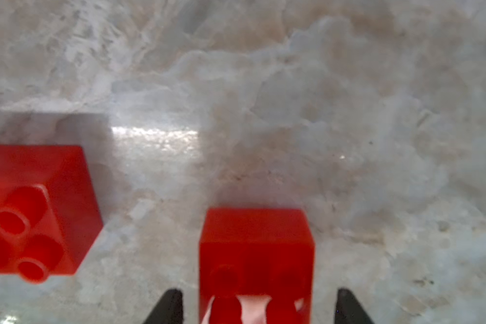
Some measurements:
<question>Estimate the vertical offset, in the end effector's frame, from the end-effector axis to the red lego brick at pixel column 19, row 211. Give it in centimetres. Answer in JSON. Positive means down.</question>
<answer>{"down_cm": -3.1}</answer>
<question>Would you need to slide right to line up with the red lego brick at pixel column 19, row 211? Answer in JSON.</question>
<answer>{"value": false}</answer>
